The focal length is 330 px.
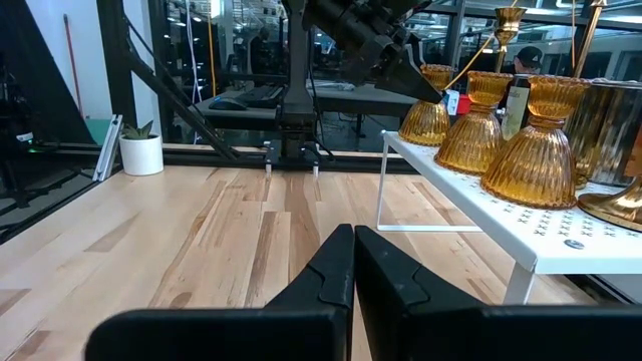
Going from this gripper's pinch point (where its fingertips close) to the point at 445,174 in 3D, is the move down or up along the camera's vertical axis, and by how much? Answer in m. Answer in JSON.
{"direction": "up", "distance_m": 0.023}

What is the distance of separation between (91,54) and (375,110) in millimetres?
3425

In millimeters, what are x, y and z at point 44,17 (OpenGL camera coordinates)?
(-2542, 1455, -2897)

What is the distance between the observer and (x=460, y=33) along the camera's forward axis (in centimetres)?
297.6

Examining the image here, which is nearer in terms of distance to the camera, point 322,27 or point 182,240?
point 322,27

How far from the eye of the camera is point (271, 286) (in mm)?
364

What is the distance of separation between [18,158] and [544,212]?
94.2 cm

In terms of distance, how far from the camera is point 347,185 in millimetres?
693

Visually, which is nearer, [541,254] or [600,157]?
[541,254]

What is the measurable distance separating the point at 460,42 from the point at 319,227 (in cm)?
311.5

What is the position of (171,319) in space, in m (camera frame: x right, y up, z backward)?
(-0.017, -0.015, -0.035)

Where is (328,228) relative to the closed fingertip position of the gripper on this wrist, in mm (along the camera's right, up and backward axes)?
(-11, -55, -396)

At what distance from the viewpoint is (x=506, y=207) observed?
0.23 metres

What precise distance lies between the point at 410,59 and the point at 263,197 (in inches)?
13.95

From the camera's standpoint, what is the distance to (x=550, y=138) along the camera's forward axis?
23.7cm

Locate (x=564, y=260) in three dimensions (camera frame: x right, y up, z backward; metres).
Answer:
(0.127, -0.043, -0.175)

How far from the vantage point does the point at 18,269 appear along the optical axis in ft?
1.20

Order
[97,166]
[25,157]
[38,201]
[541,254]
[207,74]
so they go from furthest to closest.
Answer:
[207,74]
[25,157]
[97,166]
[38,201]
[541,254]

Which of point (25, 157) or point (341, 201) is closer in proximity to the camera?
point (341, 201)

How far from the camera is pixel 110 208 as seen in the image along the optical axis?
0.52 m

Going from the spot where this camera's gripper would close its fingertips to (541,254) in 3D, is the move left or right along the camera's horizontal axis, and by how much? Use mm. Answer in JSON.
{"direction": "right", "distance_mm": 104}

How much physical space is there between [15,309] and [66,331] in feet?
0.23

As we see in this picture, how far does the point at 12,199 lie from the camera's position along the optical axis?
1.724ft

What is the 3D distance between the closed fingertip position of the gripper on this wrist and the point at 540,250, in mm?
127

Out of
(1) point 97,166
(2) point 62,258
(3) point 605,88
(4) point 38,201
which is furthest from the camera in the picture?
(1) point 97,166

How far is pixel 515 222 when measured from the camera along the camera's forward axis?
20.9cm

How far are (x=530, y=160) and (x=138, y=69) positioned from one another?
0.71 m
